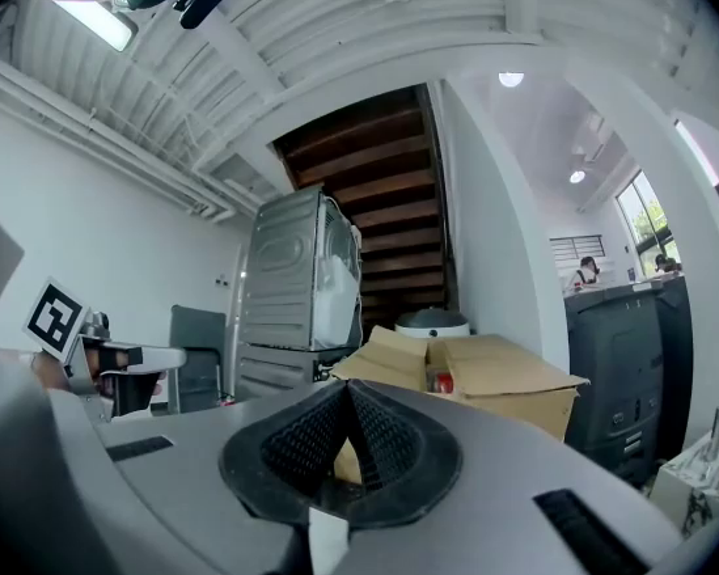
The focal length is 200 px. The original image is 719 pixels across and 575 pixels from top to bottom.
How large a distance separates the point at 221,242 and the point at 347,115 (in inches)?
80.78

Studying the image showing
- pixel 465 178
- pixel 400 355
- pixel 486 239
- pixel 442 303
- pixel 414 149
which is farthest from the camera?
pixel 442 303

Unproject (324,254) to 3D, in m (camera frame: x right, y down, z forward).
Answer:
(-0.169, -0.156, 0.924)

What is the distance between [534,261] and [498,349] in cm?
30.3

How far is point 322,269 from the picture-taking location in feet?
2.975

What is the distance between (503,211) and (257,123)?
163.7 cm

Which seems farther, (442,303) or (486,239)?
(442,303)

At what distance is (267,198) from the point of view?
84.05 inches

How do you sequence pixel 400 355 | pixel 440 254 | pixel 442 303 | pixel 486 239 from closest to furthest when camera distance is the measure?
pixel 400 355
pixel 486 239
pixel 440 254
pixel 442 303

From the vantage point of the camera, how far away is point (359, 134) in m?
1.285

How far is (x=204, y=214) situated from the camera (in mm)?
1840

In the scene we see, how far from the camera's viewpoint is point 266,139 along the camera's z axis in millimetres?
1224

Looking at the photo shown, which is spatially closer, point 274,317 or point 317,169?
point 274,317

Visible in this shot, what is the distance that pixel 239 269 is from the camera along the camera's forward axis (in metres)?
2.381

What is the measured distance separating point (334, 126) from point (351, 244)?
104.0 centimetres

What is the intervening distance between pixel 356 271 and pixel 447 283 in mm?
1378

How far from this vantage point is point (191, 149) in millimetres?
1322

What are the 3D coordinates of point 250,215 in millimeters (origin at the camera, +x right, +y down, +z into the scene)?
(-1302, -857, 2100)

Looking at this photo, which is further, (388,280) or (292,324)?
(388,280)

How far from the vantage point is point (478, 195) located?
3.052 ft

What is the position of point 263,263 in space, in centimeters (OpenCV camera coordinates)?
(-50.2, -12.2, 97.1)

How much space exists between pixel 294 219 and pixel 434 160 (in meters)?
1.149

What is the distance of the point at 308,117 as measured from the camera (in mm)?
1097
